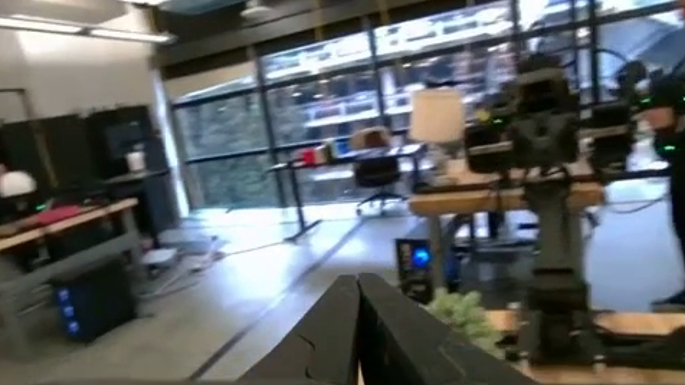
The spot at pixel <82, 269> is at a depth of 326.5 centimetres.
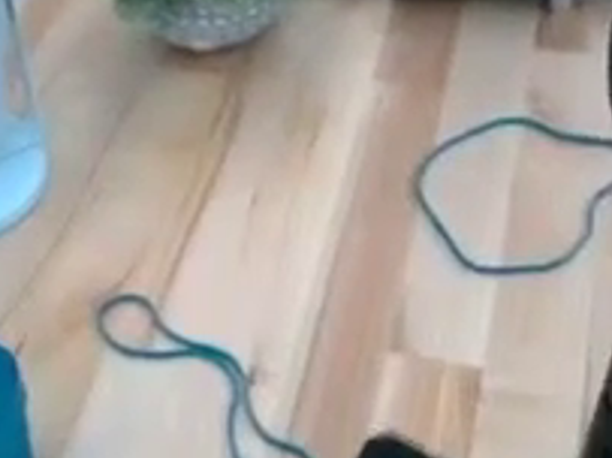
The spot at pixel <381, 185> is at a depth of 54.9 centimetres.
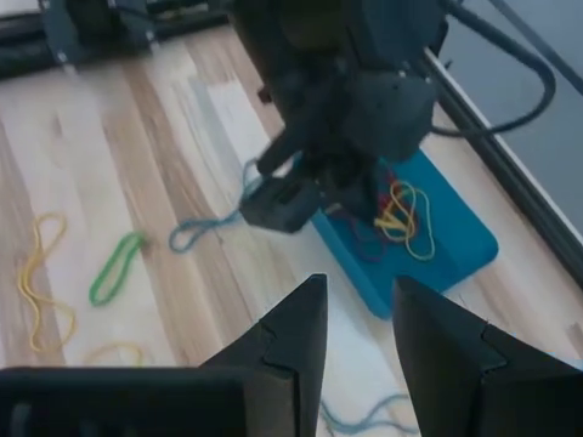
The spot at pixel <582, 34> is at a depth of 185.9 centimetres.
